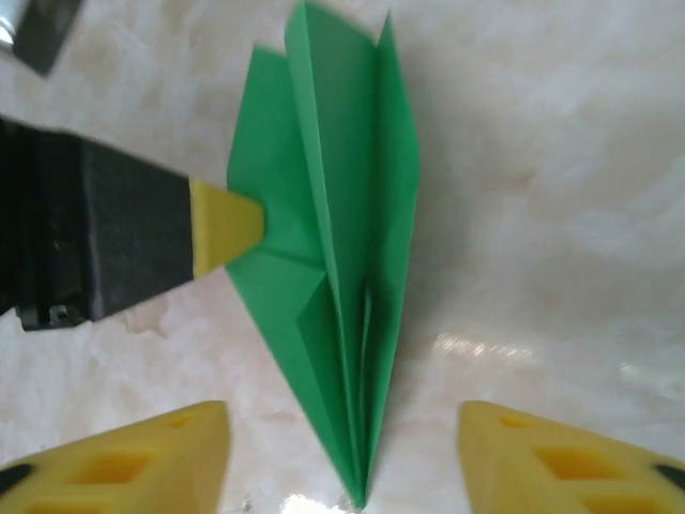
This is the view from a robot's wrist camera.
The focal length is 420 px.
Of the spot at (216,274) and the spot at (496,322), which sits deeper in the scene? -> spot at (216,274)
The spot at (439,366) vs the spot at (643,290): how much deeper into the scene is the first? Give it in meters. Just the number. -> 0.026
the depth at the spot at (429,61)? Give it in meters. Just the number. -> 0.196
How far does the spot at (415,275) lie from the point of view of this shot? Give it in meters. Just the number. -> 0.182
